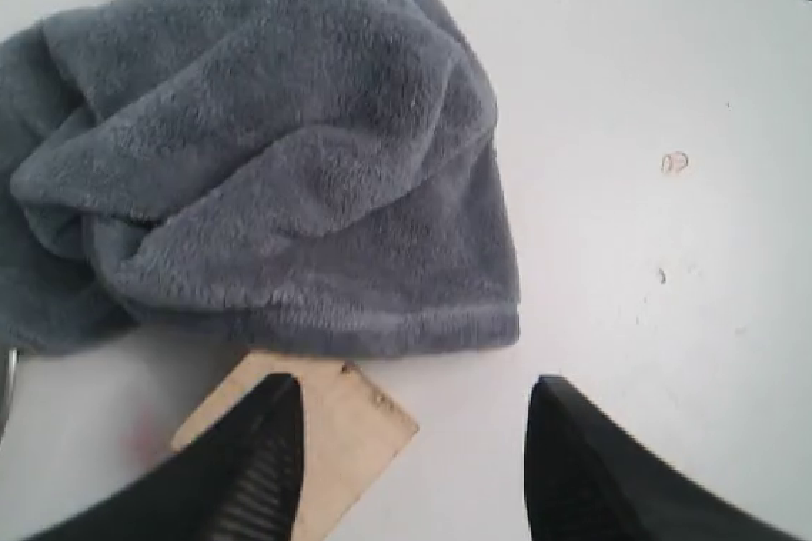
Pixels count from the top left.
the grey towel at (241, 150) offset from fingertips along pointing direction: 0.210 m
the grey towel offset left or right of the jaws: left 0.073 m
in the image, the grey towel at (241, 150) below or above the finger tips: above
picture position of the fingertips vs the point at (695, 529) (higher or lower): higher
